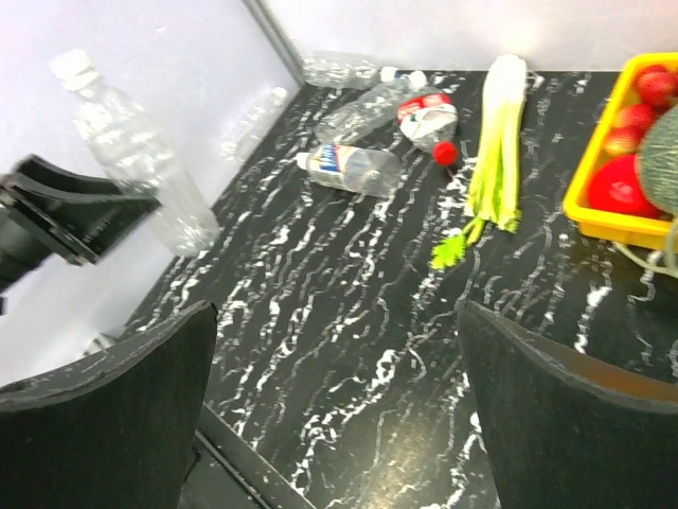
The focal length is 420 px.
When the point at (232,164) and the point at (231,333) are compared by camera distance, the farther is the point at (232,164).
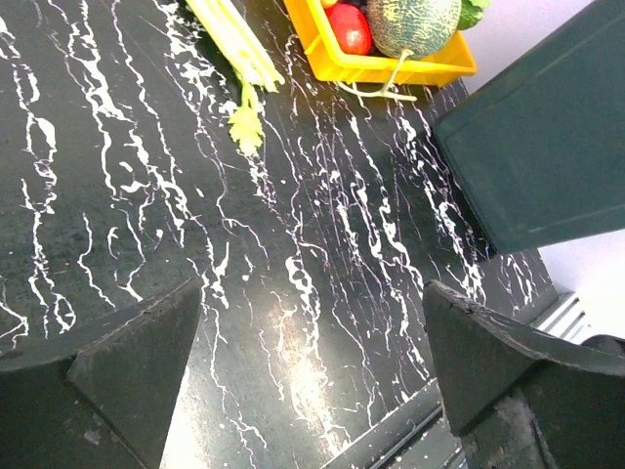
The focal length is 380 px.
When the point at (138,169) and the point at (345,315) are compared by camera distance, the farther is the point at (345,315).
